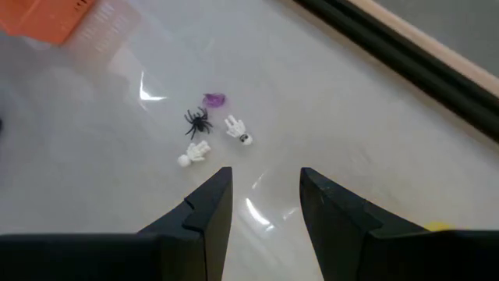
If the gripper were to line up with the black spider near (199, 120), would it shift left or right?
Left
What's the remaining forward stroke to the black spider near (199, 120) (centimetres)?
About 16.0 centimetres
